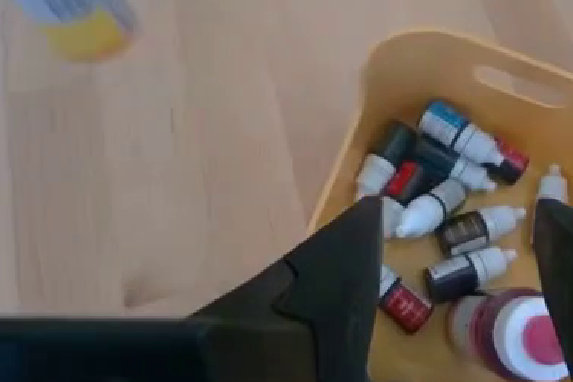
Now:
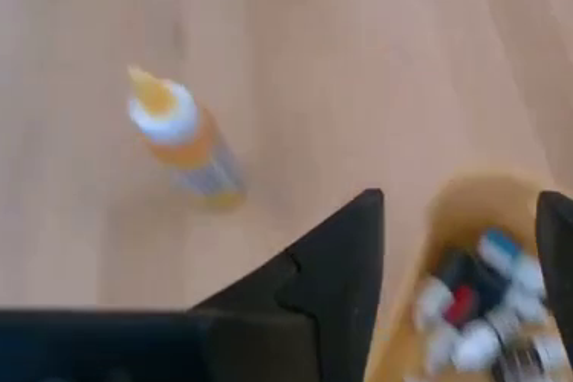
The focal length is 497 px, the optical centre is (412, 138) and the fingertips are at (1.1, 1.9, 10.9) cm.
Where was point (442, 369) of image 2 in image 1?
[387, 241]
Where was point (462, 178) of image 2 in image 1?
[396, 41]
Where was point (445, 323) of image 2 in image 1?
[389, 199]
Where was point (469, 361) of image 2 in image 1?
[413, 228]
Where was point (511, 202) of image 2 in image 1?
[453, 69]
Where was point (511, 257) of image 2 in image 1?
[457, 131]
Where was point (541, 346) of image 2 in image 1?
[487, 214]
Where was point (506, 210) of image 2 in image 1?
[448, 77]
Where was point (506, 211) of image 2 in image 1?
[448, 78]
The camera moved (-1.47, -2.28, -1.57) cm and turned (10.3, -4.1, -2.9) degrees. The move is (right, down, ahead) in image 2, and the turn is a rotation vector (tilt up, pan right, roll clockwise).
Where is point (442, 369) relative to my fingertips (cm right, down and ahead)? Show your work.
Match in image 1: (387, 241)
Lens distortion: small
Corrected for the turn = (387, 241) rotated by (-10.3, 4.1, 2.9) degrees = (414, 338)
Parallax in y = 338 - 369 = -31 px
Pixels from centre = 338 - 138 = 200 px
Depth = (focal length * move down - pixels from centre * move ahead) / parallax = (497 * (-2.28) - 200 * (-1.57)) / (-31) = (-1133.16 - (-314)) / (-31) = -819.16 / (-31) = 26.4 cm
Right of the camera = (x - centre x) * depth / focal length = (442 - 412) * 26.4 / 497 = 1.6 cm
Down from the camera = (y - centre y) * depth / focal length = (369 - 138) * 26.4 / 497 = 12.3 cm
Offset = (right, down, depth) - fingertips = (1.6, 12.3, 26.4) - (1.1, 1.9, 10.9) = (0.5, 10.4, 15.5) cm
Between the fingers? no
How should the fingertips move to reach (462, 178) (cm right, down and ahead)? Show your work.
Match in image 1: (396, 41)
Lens distortion: small
Corrected for the turn = (396, 41) rotated by (-10.3, 4.1, 2.9) degrees = (434, 132)
Parallax in y = 132 - 178 = -46 px
Pixels from centre = 132 - 138 = -6 px
Depth = (focal length * move down - pixels from centre * move ahead) / parallax = (497 * (-2.28) - (-6) * (-1.57)) / (-46) = (-1133.16 - 9.42) / (-46) = -1142.58 / (-46) = 24.8 cm
Right of the camera = (x - centre x) * depth / focal length = (462 - 412) * 24.8 / 497 = 2.5 cm
Down from the camera = (y - centre y) * depth / focal length = (178 - 138) * 24.8 / 497 = 2.0 cm
Offset = (right, down, depth) - fingertips = (2.5, 2.0, 24.8) - (1.1, 1.9, 10.9) = (1.4, 0.1, 13.9) cm
Between the fingers? no
